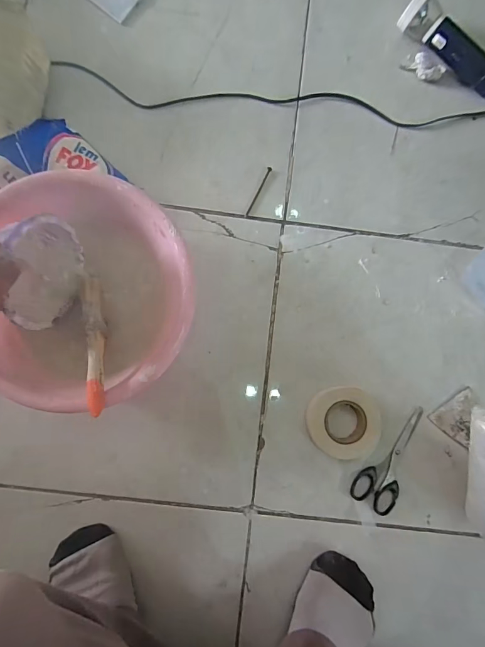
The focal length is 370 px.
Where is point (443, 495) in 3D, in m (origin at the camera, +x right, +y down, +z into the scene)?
(0.277, 0.240, 0.510)

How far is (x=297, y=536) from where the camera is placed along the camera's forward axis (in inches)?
18.93

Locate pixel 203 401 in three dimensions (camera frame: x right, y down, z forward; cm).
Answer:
(-5.4, 10.8, 49.2)

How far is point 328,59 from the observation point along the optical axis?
0.57m

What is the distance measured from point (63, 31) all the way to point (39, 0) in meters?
0.05

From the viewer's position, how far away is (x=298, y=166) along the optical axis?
0.55 metres

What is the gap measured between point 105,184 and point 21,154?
0.434 feet

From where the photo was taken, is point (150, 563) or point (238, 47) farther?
point (238, 47)

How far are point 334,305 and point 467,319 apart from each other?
19.3cm

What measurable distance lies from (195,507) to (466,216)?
569 millimetres

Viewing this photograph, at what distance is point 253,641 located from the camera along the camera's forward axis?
0.46 meters

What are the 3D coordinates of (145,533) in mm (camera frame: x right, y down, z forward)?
(-129, 277, 461)

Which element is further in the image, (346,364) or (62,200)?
(346,364)

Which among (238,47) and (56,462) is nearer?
(56,462)

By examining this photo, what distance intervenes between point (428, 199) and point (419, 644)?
23.81 inches

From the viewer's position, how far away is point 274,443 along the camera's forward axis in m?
0.50

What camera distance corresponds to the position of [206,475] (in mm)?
486

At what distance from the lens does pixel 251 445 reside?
497 millimetres

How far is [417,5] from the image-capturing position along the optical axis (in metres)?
0.55

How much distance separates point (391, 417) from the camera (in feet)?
1.67

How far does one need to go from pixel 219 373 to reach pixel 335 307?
0.19m
